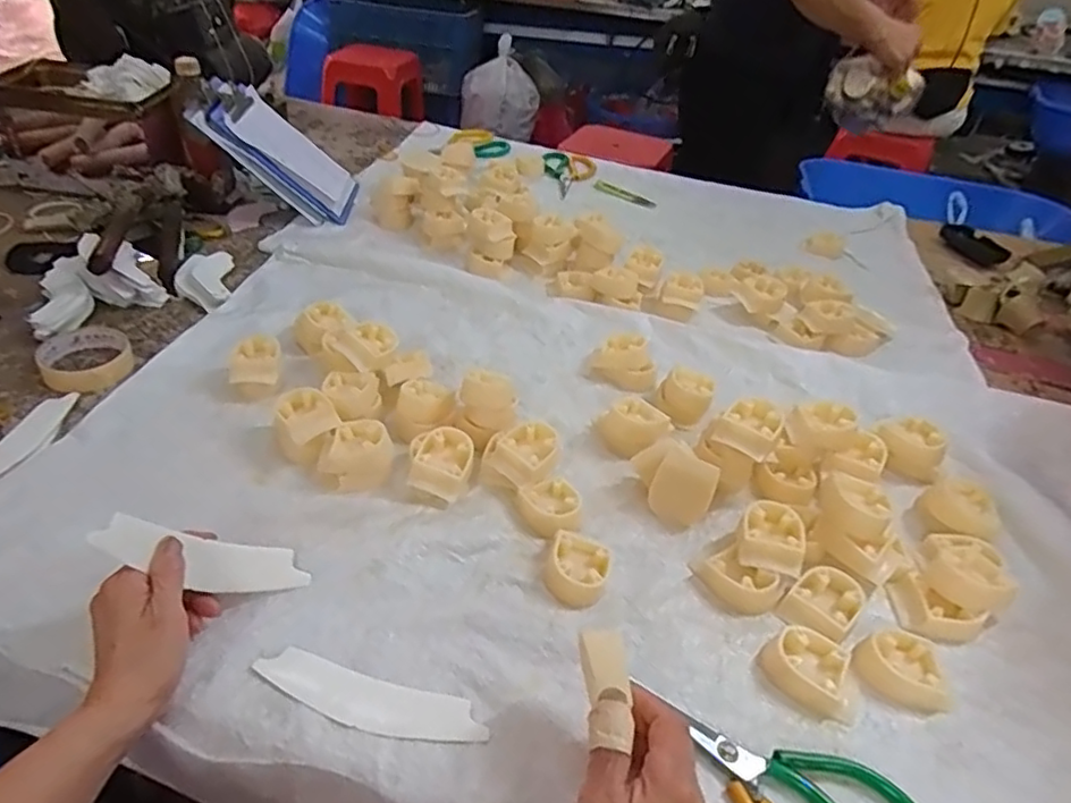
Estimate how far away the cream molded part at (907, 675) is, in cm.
47.0
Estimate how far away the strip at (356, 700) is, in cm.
43.2
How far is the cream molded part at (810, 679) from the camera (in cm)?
46.2
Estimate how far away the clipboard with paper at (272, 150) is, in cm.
97.3
